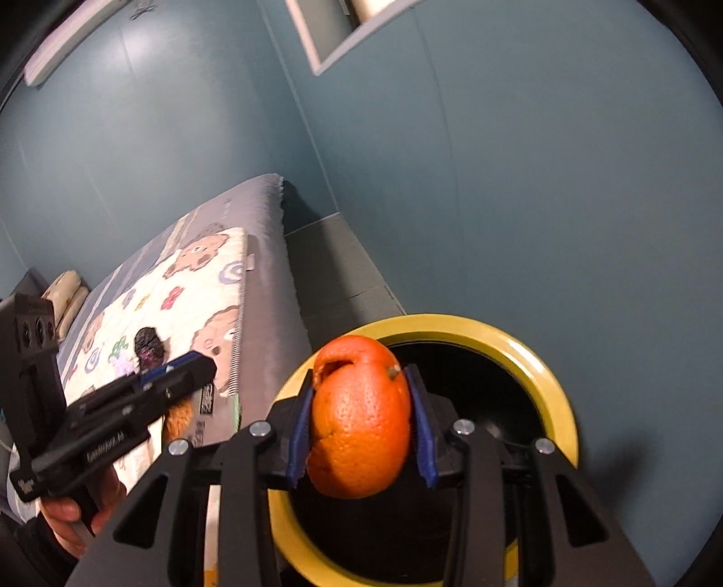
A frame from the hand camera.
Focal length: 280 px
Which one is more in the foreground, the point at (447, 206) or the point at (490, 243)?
The point at (490, 243).
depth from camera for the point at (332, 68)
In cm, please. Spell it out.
Fifty centimetres.
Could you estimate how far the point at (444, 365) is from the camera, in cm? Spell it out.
Twenty-nine centimetres.
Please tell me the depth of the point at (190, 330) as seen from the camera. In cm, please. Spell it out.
Forty-four centimetres.
